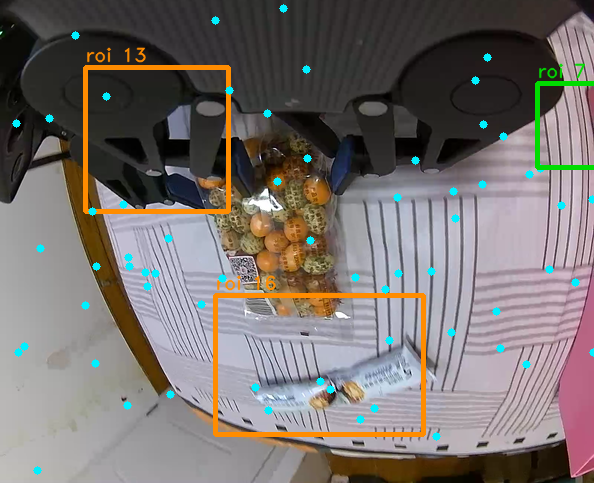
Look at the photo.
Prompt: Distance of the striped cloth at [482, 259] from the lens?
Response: 156mm

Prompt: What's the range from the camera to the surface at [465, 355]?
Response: 186mm

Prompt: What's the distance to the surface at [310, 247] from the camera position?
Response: 162mm

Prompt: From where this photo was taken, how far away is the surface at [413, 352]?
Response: 190mm

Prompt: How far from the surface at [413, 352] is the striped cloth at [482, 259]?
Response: 87mm

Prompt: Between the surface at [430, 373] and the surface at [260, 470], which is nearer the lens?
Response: The surface at [430, 373]

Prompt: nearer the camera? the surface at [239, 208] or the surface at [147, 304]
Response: The surface at [239, 208]

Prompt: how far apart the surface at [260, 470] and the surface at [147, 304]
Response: 1029mm

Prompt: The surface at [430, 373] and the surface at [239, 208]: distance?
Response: 194mm

